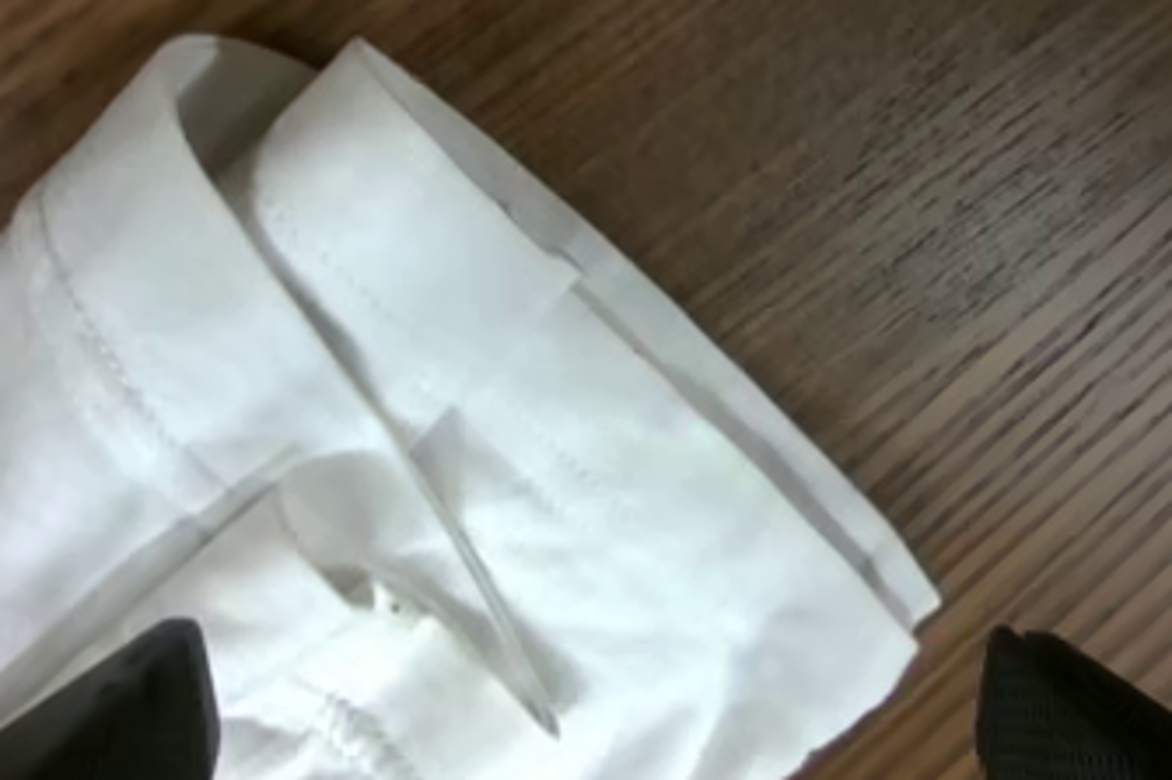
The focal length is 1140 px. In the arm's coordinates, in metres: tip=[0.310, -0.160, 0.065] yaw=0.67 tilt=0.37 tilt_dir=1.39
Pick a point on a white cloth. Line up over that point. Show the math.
White cloth: pixel (302, 403)
Spot straight below the gripper: (481, 413)
Offset right in the image ≈ -0.025 m
Offset up in the image ≈ 0.005 m
Image right, in the arm's axes = (cos(yaw), sin(yaw)) = (cos(0.67), sin(0.67)) = (0.784, 0.621)
Image up, in the arm's axes = (-sin(yaw), cos(yaw)) = (-0.621, 0.784)
Move = offset right × image right + offset up × image up = -0.025 × (0.784, 0.621) + 0.005 × (-0.621, 0.784) = (-0.023, -0.012) m
Target = tip + move = (0.310, -0.160) + (-0.023, -0.012) = (0.287, -0.172) m
Length of the move = √((-0.023)² + (-0.012)²) = 0.026 m
Lined up to begin with (within 0.02 m)? 0.026 ≥ 0.02, so no
